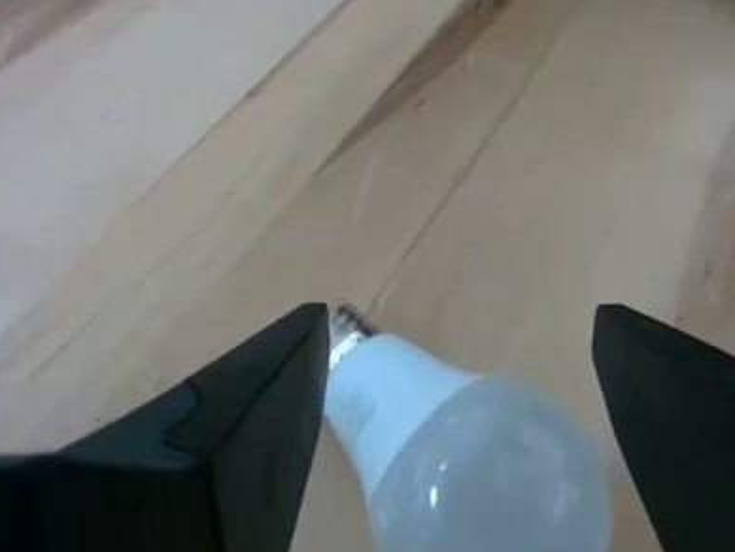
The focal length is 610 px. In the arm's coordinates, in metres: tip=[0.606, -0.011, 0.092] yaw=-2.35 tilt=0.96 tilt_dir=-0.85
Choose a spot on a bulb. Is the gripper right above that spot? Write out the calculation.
Bulb: pixel (475, 460)
Where the gripper would land: (435, 400)
Gap right in the image ≈ 0.008 m
Gap up in the image ≈ -0.013 m
Image right, in the arm's axes = (cos(yaw), sin(yaw)) = (cos(-2.35), sin(-2.35)) = (-0.703, -0.711)
Image up, in the arm's axes = (-sin(yaw), cos(yaw)) = (0.711, -0.703)
Move = gap right × image right + gap up × image up = 0.008 × (-0.703, -0.711) + (-0.013) × (0.711, -0.703) = (-0.015, 0.003) m
New position = tip + move = (0.606, -0.011) + (-0.015, 0.003) = (0.591, -0.008) m
Distance to move = √((-0.015)² + 0.003²) = 0.015 m
Lined up (within 0.02 m)? 0.015 < 0.02, so yes
